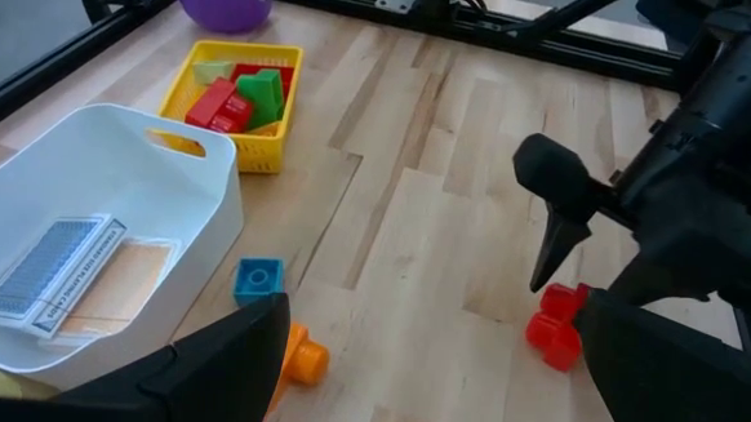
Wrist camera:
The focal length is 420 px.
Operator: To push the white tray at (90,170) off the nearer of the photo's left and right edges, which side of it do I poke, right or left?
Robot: right
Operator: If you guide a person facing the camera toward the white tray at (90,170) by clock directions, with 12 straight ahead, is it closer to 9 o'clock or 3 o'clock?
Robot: 3 o'clock
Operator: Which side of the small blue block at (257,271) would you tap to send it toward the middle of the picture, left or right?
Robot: left
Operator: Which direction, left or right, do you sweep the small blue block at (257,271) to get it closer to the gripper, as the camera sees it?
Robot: right
